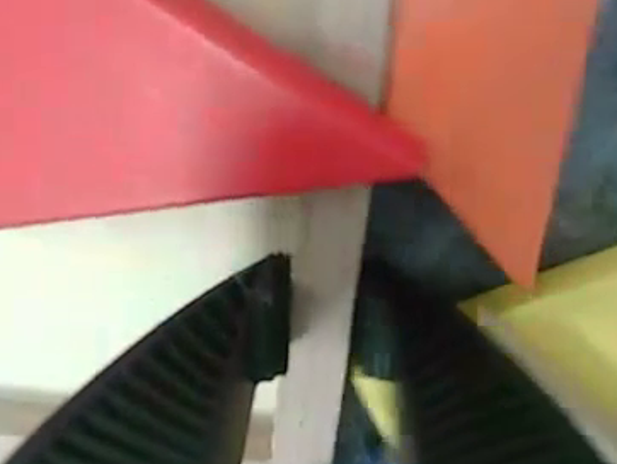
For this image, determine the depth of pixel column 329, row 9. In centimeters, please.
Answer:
10.0cm.
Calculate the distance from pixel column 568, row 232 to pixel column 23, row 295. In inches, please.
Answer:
I'd say 3.5in.
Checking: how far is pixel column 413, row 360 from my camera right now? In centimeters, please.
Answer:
Roughly 10.4cm from the viewpoint.
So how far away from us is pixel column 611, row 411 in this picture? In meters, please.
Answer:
I'd estimate 0.125m.
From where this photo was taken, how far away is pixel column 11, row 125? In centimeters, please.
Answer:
Around 10.8cm.
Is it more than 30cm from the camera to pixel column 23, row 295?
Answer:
No
